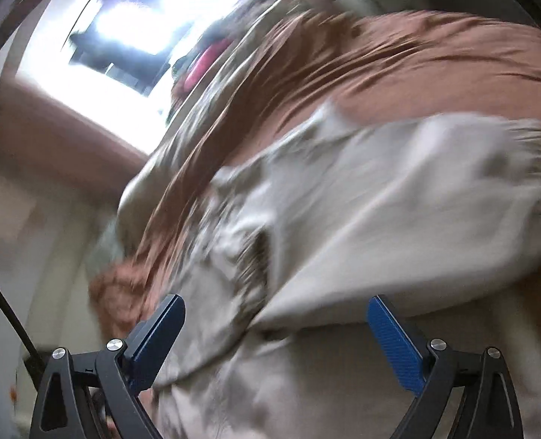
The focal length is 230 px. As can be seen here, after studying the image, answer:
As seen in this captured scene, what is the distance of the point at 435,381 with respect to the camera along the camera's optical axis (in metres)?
0.043

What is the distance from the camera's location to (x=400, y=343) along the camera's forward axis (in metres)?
0.070

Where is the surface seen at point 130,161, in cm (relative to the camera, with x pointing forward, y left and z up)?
(145.6, 102.1, 43.3)

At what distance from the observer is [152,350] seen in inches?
2.83

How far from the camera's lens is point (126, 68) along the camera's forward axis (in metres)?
1.313

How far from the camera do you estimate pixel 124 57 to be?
1.248 metres

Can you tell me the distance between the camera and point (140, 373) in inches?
2.39

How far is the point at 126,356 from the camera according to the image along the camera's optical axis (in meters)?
0.061

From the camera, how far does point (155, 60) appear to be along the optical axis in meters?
1.385

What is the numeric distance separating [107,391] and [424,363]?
0.099 metres

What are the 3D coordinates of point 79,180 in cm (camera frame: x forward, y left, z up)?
(140.0, 153.6, 33.7)

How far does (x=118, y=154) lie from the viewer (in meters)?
1.394

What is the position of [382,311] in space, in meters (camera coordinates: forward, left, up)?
(0.089, -0.050, -0.041)

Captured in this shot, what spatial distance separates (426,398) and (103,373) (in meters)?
0.094
